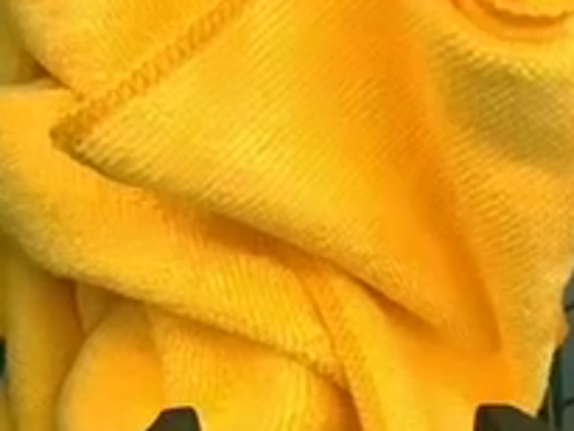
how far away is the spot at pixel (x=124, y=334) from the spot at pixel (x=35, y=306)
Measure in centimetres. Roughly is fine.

3 centimetres.

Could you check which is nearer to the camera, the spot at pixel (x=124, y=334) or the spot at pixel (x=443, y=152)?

The spot at pixel (x=443, y=152).

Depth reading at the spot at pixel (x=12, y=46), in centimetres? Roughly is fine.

26 centimetres.

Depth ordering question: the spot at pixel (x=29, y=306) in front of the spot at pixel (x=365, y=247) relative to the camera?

No.

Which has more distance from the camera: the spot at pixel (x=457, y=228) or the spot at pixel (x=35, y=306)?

The spot at pixel (x=35, y=306).

